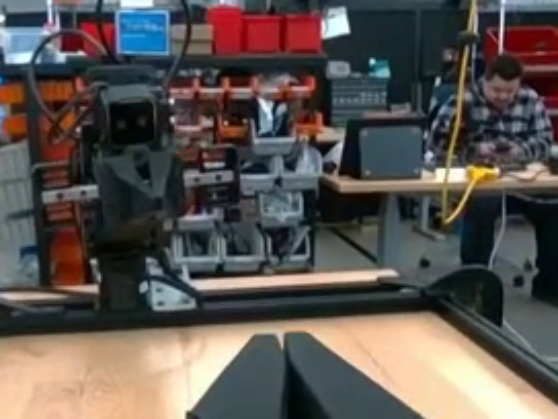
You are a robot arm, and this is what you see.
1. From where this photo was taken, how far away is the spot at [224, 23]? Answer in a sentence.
The spot at [224, 23] has a depth from the camera of 2241 millimetres.
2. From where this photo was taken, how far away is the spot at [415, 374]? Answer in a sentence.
The spot at [415, 374] has a depth from the camera of 622 millimetres.
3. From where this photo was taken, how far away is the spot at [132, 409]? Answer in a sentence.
The spot at [132, 409] has a depth from the camera of 544 millimetres.
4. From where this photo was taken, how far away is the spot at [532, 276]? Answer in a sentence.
The spot at [532, 276] has a depth from the camera of 3633 millimetres.
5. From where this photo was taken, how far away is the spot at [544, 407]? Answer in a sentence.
The spot at [544, 407] has a depth from the camera of 564 millimetres.
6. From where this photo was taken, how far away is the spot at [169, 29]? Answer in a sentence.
The spot at [169, 29] has a depth from the camera of 2206 millimetres.
